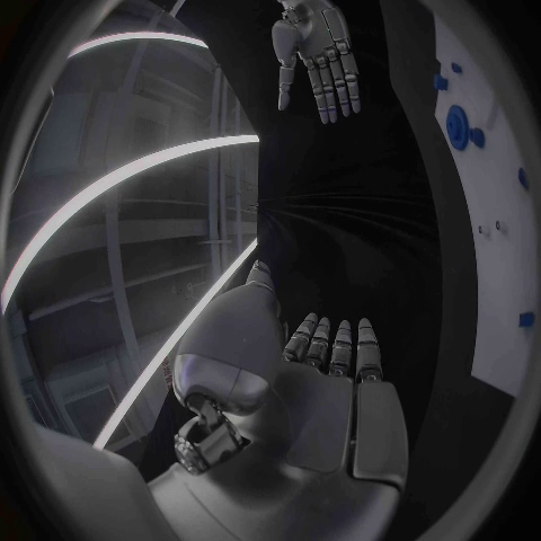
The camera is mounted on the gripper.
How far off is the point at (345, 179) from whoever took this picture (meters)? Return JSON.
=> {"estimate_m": 0.914}
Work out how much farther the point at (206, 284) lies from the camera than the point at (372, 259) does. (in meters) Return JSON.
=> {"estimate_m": 1.515}
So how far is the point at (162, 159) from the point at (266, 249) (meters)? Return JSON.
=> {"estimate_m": 1.165}
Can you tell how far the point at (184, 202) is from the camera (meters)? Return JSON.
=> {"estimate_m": 1.834}
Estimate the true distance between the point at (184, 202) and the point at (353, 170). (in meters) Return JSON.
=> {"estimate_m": 2.046}
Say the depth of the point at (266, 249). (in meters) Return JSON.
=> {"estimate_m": 1.193}
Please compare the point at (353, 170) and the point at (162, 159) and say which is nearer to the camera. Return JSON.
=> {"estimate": "point at (353, 170)"}
